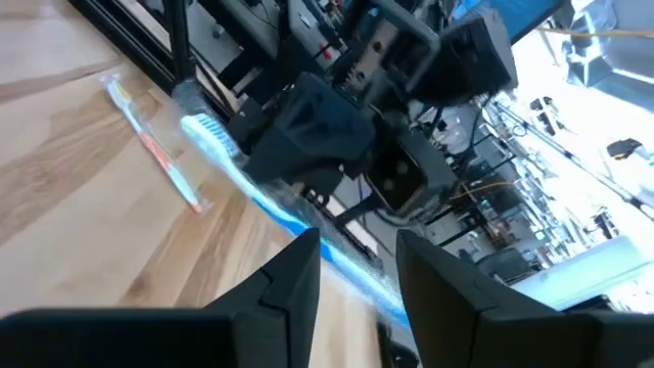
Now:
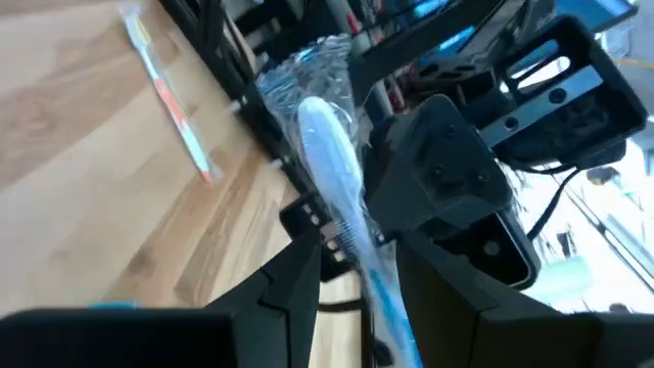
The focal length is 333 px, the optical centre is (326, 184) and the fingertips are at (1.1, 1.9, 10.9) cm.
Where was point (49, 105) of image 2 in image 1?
[47, 165]
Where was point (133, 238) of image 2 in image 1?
[131, 266]
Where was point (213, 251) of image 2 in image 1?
[209, 272]
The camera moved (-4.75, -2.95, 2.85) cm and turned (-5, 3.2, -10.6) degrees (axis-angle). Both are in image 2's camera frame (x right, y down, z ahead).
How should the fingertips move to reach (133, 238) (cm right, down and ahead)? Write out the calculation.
Match in image 1: (131, 266)
Lens distortion: small
With the camera's turn undone = (131, 266) rotated by (5, -3.2, 10.6) degrees = (98, 199)
Parallax in y = 199 − 238 = -39 px
Pixels from centre = 199 − 184 = 15 px
Depth = (focal length × move down − pixels from centre × move ahead) / parallax = (333 × (-2.95) − 15 × 2.85) / (-39) = (-982.35 − 42.75) / (-39) = -1025.1 / (-39) = 26.3 cm
Right of the camera ≈ -15.5 cm
Down from the camera ≈ 4.3 cm
From the fingertips = (right, down, depth) − fingertips = (-15.5, 4.3, 26.3) − (1.1, 1.9, 10.9) = (-16.6, 2.4, 15.4) cm
If I closed now, would that point be between the fingertips? no
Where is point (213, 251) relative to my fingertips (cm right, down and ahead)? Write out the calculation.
Match in image 1: (209, 272)
Lens distortion: small
With the camera's turn undone = (209, 272) rotated by (5, -3.2, 10.6) degrees = (178, 219)
Parallax in x = 178 − 213 = -35 px
Pixels from centre = 178 − 326 = -148 px
Depth = (focal length × move right − pixels from centre × move ahead) / parallax = (333 × (-4.75) − (-148) × 2.85) / (-35) = (-1581.75 − (-421.8)) / (-35) = -1159.95 / (-35) = 33.1 cm
Right of the camera ≈ -11.4 cm
Down from the camera ≈ 6.7 cm
From the fingertips = (right, down, depth) − fingertips = (-11.4, 6.7, 33.1) − (1.1, 1.9, 10.9) = (-12.5, 4.8, 22.2) cm
If I closed now, would that point be between the fingertips? no
